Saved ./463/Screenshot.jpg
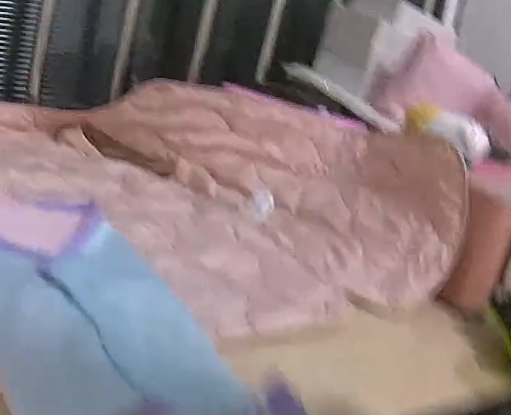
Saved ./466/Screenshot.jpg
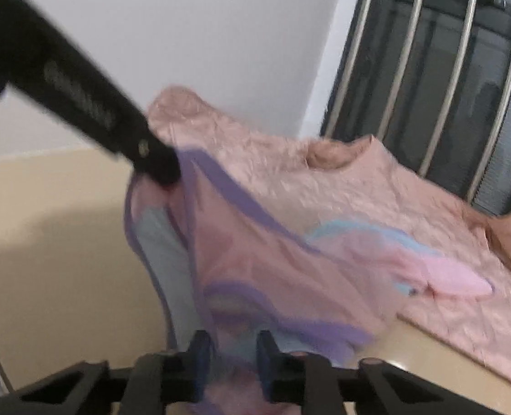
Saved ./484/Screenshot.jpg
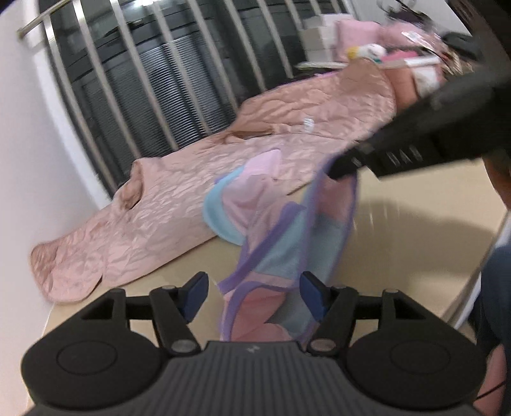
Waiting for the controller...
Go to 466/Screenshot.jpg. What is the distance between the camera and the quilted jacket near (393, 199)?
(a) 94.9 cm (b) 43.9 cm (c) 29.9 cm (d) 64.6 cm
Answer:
d
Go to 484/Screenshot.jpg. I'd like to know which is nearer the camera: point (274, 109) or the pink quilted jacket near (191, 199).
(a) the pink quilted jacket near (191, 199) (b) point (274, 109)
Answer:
a
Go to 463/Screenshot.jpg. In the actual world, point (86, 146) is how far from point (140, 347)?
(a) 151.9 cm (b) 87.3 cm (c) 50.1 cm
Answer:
c
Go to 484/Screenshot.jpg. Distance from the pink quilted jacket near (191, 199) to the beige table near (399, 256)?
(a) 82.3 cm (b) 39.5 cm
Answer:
b
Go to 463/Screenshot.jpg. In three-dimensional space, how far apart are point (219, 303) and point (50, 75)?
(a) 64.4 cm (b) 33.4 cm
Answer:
a
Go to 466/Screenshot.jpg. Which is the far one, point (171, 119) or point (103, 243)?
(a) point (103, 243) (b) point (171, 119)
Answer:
b
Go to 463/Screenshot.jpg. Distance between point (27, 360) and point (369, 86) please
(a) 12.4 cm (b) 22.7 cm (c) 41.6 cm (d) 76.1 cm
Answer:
d
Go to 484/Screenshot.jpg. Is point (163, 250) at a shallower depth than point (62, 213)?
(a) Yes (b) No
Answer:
a
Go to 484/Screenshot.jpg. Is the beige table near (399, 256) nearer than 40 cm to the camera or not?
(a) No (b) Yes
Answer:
b
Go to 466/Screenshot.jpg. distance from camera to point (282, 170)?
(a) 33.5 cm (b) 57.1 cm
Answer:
b
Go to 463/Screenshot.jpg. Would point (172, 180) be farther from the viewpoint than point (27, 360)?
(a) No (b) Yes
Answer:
b
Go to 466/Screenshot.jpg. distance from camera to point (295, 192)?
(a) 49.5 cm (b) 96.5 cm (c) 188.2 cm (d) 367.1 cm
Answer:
a
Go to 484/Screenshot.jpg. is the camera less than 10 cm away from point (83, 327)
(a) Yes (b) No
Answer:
a
